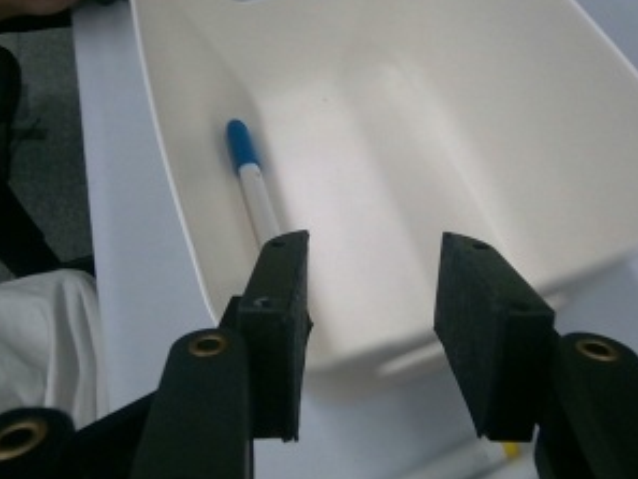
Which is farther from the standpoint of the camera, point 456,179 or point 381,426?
point 456,179

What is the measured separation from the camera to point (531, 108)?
0.252 meters

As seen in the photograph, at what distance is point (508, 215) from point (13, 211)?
0.510m

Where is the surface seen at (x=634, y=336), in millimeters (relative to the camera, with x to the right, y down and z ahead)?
(188, 58, 273)

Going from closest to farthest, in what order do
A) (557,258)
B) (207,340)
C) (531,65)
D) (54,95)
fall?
(207,340), (531,65), (557,258), (54,95)

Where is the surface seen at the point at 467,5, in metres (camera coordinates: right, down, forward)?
(0.089, -0.140, 0.275)

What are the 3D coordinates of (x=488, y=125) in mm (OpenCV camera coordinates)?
(110, -74, 299)

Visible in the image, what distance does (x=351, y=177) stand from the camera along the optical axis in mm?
336

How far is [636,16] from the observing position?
0.385m

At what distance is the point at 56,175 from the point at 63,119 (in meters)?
0.196

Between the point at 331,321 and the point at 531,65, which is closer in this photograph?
the point at 531,65

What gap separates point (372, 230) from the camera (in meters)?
0.316

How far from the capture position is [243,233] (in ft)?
0.959

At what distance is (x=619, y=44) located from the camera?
375mm

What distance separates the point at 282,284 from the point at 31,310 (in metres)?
0.401

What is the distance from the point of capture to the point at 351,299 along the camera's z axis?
29.6 centimetres

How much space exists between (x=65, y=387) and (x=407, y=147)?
0.326 meters

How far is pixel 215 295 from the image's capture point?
16.0 centimetres

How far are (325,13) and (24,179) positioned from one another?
119.6 centimetres

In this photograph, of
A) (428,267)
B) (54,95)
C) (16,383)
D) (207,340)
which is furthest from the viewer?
(54,95)

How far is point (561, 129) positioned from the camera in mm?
232

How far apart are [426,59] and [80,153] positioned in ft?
3.852
